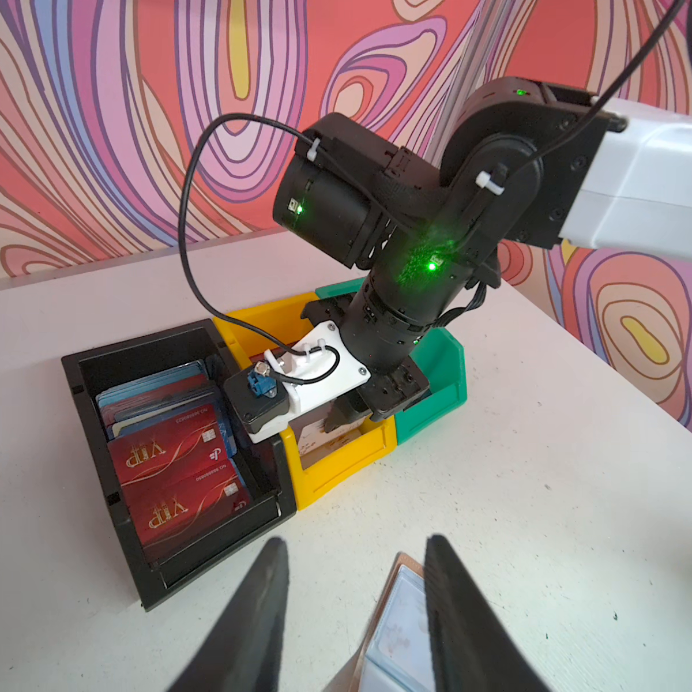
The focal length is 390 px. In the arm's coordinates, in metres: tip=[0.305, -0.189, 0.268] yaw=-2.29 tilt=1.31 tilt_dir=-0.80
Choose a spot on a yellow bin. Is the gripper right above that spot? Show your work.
Yellow bin: at (316, 479)
Spot straight below the gripper: below the image
Gap right in the image ≈ 0.026 m
Gap up in the image ≈ 0.136 m
Image right, in the arm's axes = (cos(yaw), sin(yaw)) = (cos(-2.29), sin(-2.29)) = (-0.659, -0.752)
Image up, in the arm's axes = (-sin(yaw), cos(yaw)) = (0.752, -0.659)
Move = gap right * image right + gap up * image up = 0.026 * (-0.659, -0.752) + 0.136 * (0.752, -0.659) = (0.085, -0.109) m
New position = tip + move = (0.305, -0.189) + (0.085, -0.109) = (0.390, -0.298) m
Distance to move = sqrt(0.085^2 + (-0.109)^2) = 0.138 m
Lined up (within 0.02 m)? 0.138 >= 0.02, so no
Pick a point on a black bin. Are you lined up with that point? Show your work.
Black bin: at (97, 368)
Spot straight below the gripper: below the image
Gap right in the image ≈ -0.171 m
Gap up in the image ≈ 0.189 m
Image right, in the arm's axes = (cos(yaw), sin(yaw)) = (cos(-2.29), sin(-2.29)) = (-0.659, -0.752)
Image up, in the arm's axes = (-sin(yaw), cos(yaw)) = (0.752, -0.659)
Move = gap right * image right + gap up * image up = -0.171 * (-0.659, -0.752) + 0.189 * (0.752, -0.659) = (0.255, 0.004) m
New position = tip + move = (0.305, -0.189) + (0.255, 0.004) = (0.560, -0.185) m
Distance to move = sqrt(0.255^2 + 0.004^2) = 0.255 m
Lined up (within 0.02 m)? 0.255 >= 0.02, so no
